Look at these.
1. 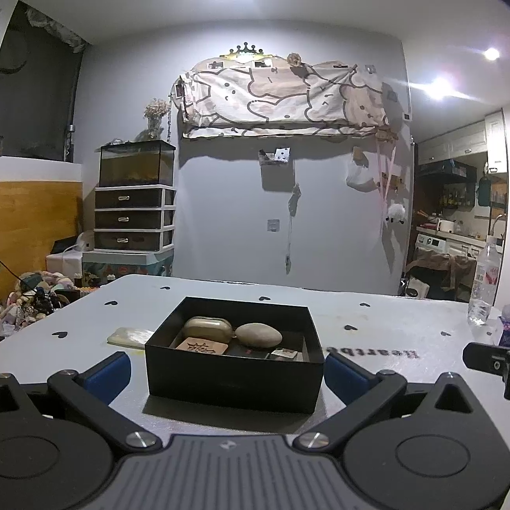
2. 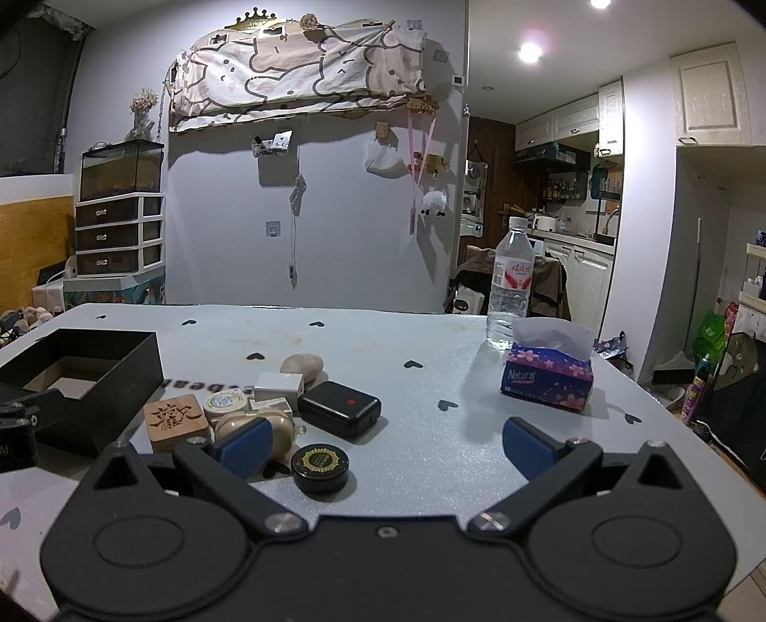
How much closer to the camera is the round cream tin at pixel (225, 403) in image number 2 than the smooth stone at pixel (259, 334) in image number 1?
5.4 cm
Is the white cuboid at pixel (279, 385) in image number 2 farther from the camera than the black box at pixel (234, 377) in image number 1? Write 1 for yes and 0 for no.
1
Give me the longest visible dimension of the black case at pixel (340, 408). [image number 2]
8.3 cm
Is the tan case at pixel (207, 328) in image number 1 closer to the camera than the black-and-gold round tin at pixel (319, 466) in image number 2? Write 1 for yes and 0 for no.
0
